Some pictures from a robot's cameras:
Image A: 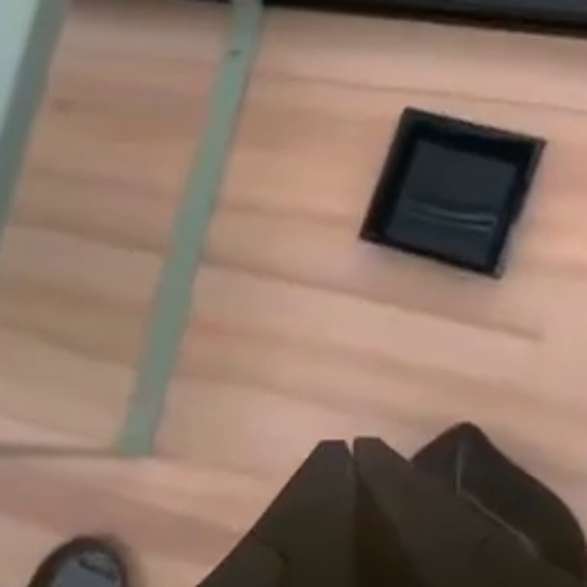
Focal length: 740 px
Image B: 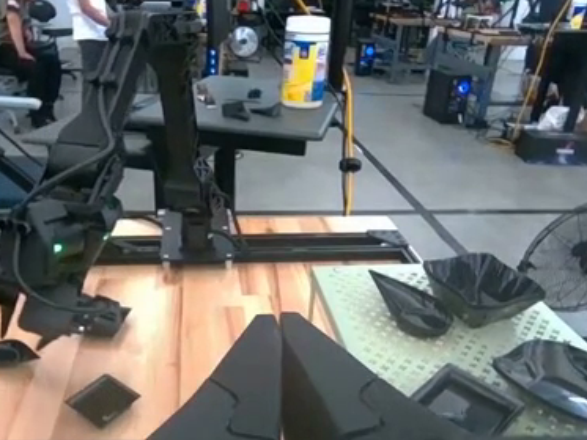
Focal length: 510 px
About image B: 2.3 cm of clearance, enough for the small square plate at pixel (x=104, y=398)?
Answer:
No
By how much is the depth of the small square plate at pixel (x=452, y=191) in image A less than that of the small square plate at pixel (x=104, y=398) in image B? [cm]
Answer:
25.9 cm
